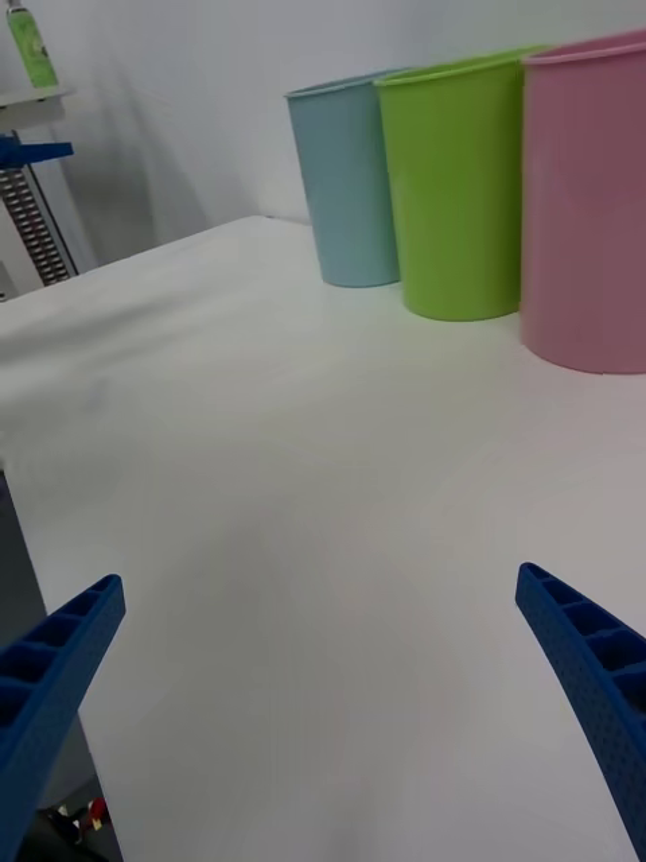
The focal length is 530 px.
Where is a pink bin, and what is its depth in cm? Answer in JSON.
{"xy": [584, 220], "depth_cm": 37.1}
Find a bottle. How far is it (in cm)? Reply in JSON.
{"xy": [26, 31], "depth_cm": 128.7}
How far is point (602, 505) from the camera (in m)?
0.316
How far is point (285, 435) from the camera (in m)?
0.437
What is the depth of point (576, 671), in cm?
10.6
